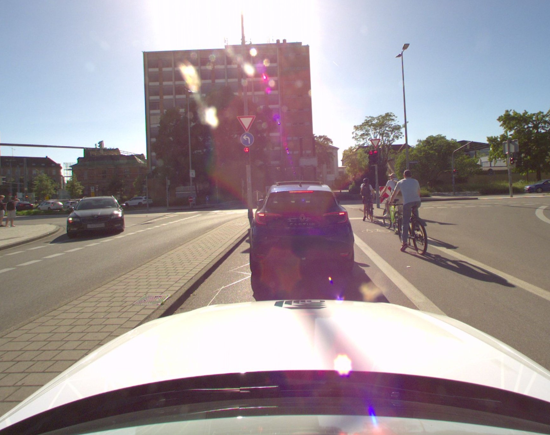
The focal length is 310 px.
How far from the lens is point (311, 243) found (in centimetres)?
506

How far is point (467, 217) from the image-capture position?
1211 centimetres

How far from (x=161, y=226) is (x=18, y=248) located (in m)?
4.76

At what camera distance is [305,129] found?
77469mm

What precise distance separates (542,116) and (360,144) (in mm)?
32844

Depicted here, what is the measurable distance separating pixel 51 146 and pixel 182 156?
90.1 feet

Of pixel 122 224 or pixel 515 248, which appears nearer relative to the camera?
pixel 515 248

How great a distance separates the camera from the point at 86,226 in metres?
12.1

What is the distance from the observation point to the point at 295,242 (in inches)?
196

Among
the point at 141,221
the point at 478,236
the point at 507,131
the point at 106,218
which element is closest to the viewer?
the point at 478,236

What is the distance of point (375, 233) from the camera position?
9.26 metres

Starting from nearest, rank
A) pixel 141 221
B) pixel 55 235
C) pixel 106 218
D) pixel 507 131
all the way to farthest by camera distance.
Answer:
pixel 106 218, pixel 55 235, pixel 141 221, pixel 507 131

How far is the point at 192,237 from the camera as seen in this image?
9673 millimetres

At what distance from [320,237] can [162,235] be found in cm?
723

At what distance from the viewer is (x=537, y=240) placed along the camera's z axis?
7.46 metres

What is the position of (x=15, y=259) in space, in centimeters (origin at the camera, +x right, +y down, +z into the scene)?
(-636, 98, 824)

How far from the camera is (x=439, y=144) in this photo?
1605 inches

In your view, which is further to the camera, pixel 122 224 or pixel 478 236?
pixel 122 224

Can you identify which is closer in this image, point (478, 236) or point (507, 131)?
point (478, 236)

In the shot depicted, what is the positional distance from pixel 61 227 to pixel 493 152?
58164 mm

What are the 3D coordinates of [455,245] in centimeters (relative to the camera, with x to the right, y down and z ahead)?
(431, 65, 720)

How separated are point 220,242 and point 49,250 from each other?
17.3 feet

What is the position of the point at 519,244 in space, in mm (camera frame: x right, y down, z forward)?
(5829, 648, 7096)
